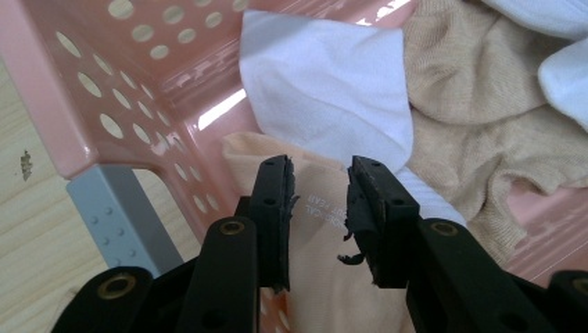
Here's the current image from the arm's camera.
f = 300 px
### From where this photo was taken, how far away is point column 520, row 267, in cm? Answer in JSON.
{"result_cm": 15.1}

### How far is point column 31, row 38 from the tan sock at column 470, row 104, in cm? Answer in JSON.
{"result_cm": 16.6}

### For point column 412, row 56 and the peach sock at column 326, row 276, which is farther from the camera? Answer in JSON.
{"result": "point column 412, row 56"}

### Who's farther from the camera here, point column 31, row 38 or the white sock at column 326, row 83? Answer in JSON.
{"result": "white sock at column 326, row 83"}

